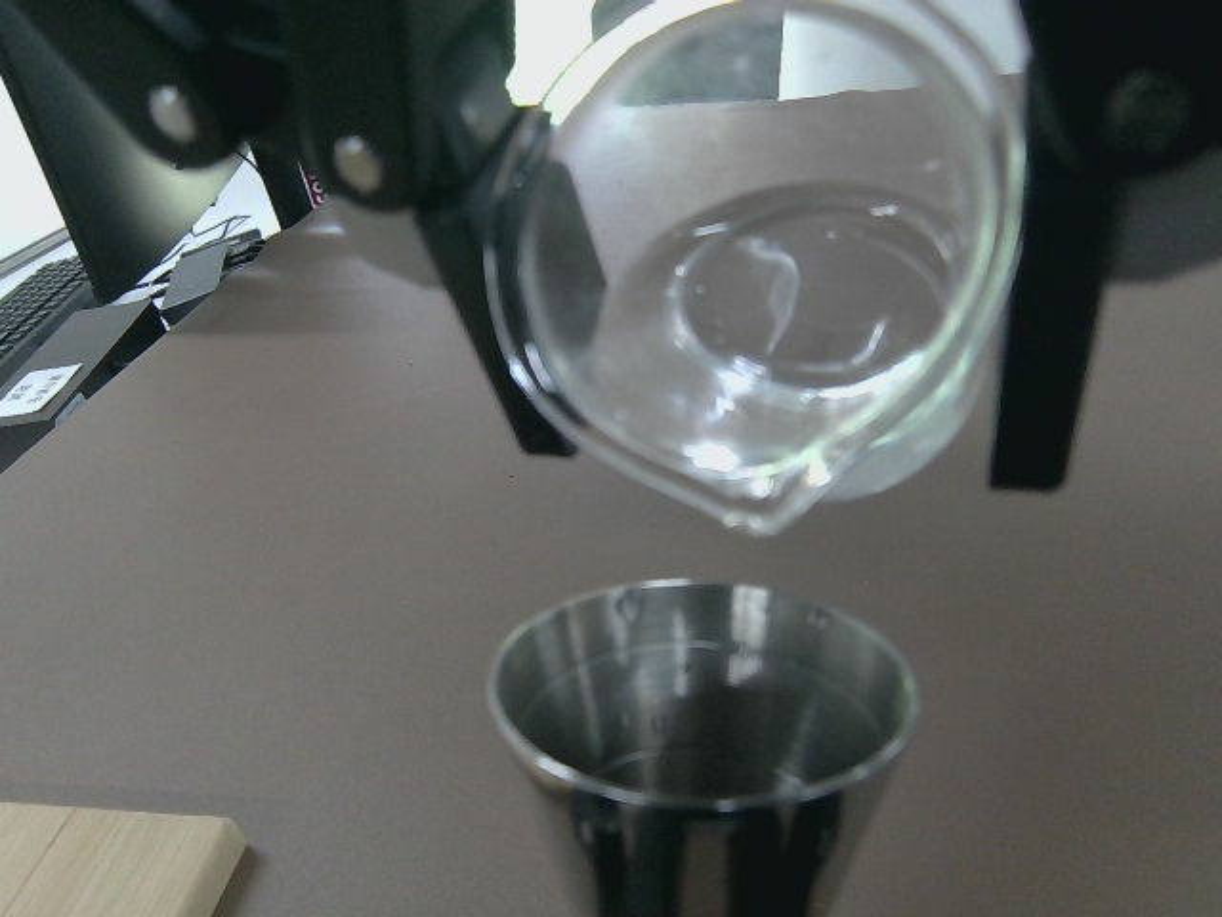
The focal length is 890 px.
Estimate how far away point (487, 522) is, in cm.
46.2
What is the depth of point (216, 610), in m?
0.43
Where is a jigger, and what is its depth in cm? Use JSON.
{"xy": [701, 709], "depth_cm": 11.8}
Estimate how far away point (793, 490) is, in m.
0.11
